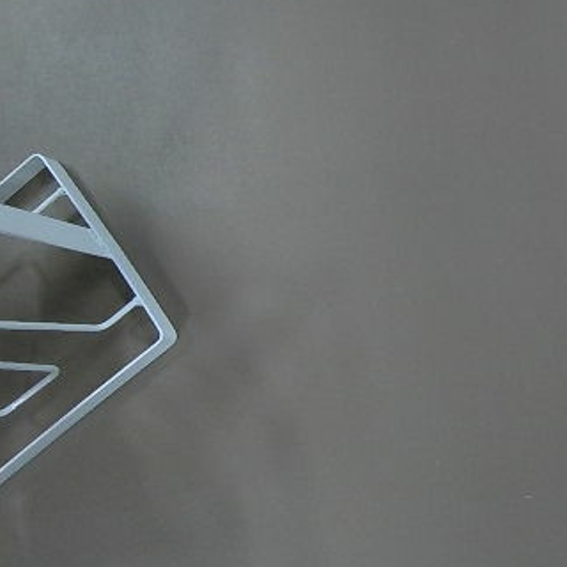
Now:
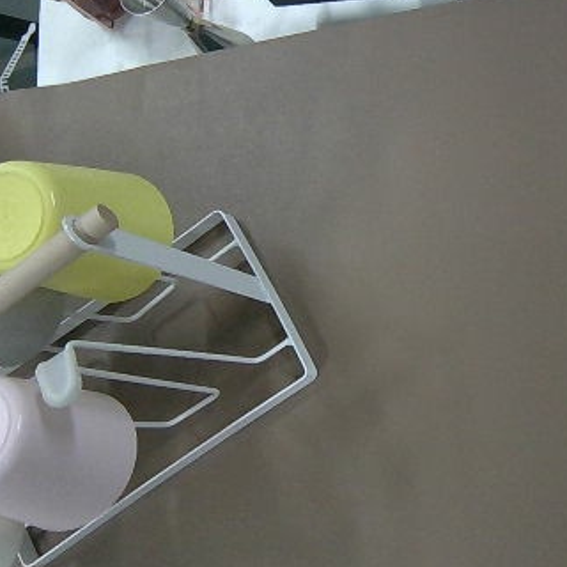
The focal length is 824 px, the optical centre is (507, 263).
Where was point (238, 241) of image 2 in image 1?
[65, 189]
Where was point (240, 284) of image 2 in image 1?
[72, 238]
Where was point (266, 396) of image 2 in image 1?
[117, 367]
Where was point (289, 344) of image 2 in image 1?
[139, 304]
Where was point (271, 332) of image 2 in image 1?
[117, 291]
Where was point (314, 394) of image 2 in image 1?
[175, 360]
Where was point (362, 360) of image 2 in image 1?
[229, 315]
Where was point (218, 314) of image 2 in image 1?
[51, 276]
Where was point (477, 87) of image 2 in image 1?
out of view
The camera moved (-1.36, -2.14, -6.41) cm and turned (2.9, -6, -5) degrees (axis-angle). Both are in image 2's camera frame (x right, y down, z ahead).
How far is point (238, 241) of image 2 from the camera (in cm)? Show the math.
In image 1: (65, 189)
Lens distortion: small
With the camera's turn undone = (65, 189) rotated by (-2.9, 6, 5) degrees = (178, 201)
Shift in x = 178 - 238 = -60 px
Pixels from centre = 178 - 507 = -329 px
Depth = (focal length · move right - pixels from centre · move ahead) / shift = (824 · (-1.36) - (-329) · (-6.41)) / (-60) = (-1120.64 - 2108.89) / (-60) = -3229.53 / (-60) = 53.8 cm
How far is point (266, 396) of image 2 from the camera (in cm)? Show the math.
In image 1: (117, 367)
Lens distortion: small
With the camera's turn undone = (117, 367) rotated by (-2.9, 6, 5) degrees = (207, 375)
Shift in x = 207 - 266 = -59 px
Pixels from centre = 207 - 507 = -300 px
Depth = (focal length · move right - pixels from centre · move ahead) / shift = (824 · (-1.36) - (-300) · (-6.41)) / (-59) = (-1120.64 - 1923) / (-59) = -3043.64 / (-59) = 51.6 cm
